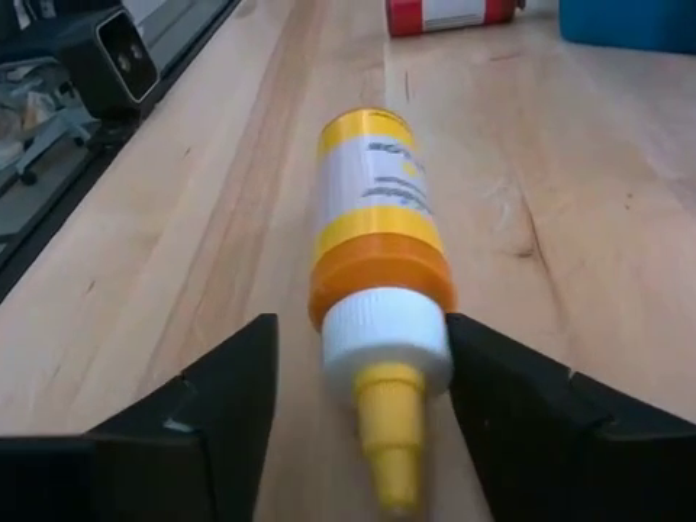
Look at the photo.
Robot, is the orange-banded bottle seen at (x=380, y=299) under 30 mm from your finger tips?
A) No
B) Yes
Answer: B
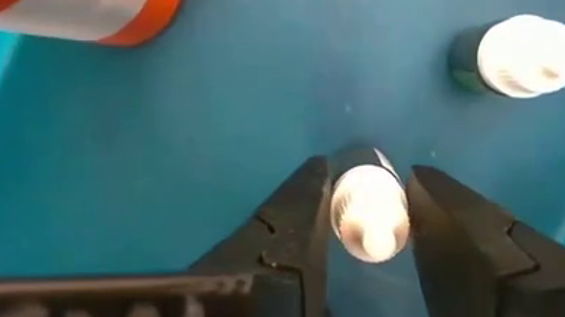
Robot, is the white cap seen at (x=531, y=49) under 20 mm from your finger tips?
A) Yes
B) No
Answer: B
